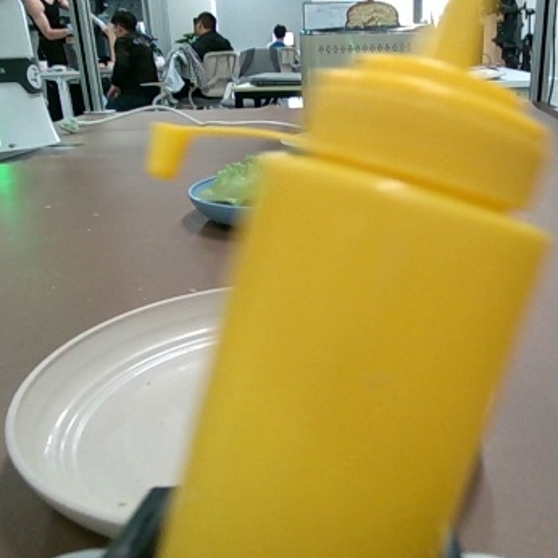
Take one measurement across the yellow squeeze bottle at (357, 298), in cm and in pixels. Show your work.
Physical size ~ 4.7 cm
Edge pixels: (234, 266), (512, 340)
Size in pixels = sqrt((512 - 234)**2 + (340 - 266)**2) = 288 px
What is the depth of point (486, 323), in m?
0.097
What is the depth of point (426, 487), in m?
0.102
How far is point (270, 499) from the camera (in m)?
0.099
